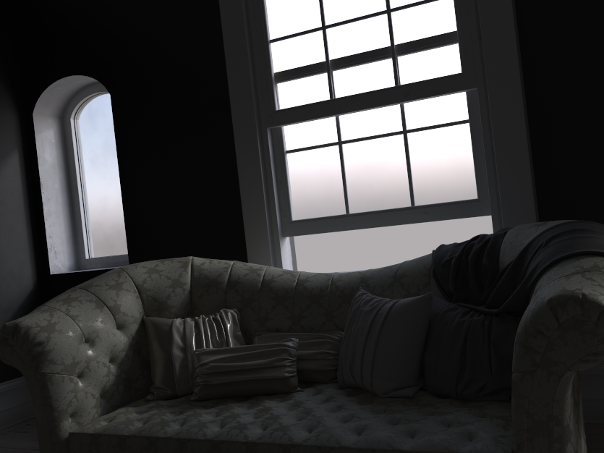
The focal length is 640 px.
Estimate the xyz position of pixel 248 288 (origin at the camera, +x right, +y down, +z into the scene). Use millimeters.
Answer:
(-301, 348, 3627)

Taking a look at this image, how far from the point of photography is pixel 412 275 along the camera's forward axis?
3220 millimetres

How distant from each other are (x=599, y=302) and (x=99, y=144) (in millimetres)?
4470

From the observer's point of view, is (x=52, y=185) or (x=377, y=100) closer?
(x=377, y=100)

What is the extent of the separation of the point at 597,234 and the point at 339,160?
193 cm

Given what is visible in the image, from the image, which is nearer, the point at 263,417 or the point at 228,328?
the point at 263,417

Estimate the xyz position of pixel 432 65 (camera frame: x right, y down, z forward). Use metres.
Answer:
(0.75, -0.93, 3.69)

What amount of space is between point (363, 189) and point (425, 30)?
1005 millimetres

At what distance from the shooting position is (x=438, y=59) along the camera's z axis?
3.67 m

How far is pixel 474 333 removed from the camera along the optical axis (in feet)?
8.74

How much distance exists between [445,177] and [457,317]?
1207 mm

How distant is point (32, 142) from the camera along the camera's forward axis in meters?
5.29

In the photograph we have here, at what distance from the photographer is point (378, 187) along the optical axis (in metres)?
3.93

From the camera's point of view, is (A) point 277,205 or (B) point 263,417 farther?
(A) point 277,205

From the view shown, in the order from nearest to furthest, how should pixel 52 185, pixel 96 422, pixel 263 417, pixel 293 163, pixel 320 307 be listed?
pixel 263 417
pixel 96 422
pixel 320 307
pixel 293 163
pixel 52 185

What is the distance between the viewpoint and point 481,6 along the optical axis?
3.50m

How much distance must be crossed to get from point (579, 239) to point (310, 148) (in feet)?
6.89

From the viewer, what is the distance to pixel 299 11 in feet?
13.3

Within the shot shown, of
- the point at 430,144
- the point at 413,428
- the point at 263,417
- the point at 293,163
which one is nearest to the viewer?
the point at 413,428

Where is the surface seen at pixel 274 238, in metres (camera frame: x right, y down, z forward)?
(-0.18, 0.08, 4.19)

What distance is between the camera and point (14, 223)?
16.8 feet

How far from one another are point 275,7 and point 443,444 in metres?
2.98

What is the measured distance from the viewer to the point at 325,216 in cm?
408
